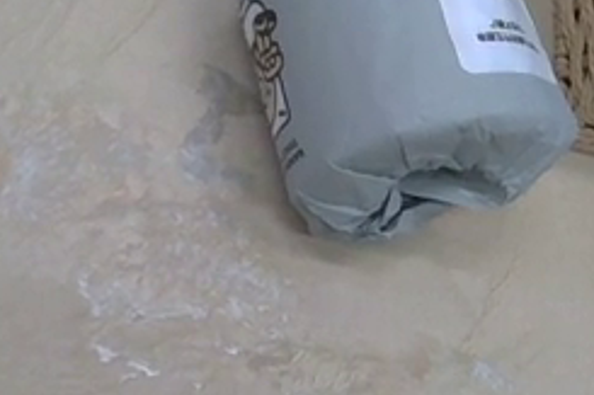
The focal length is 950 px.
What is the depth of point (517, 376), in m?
0.430
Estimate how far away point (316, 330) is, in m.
0.408
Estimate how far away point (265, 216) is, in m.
0.417
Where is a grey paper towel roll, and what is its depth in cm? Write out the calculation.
Pixel: (415, 100)
Edges: (263, 85), (526, 11)
Apparent size = √((526 - 263)² + (85 - 11)²) = 273 px
True size ≈ 10.6 cm
Distance from the camera = focal length × true size / apparent size = 950 × 10.6 / 273 = 36.9 cm
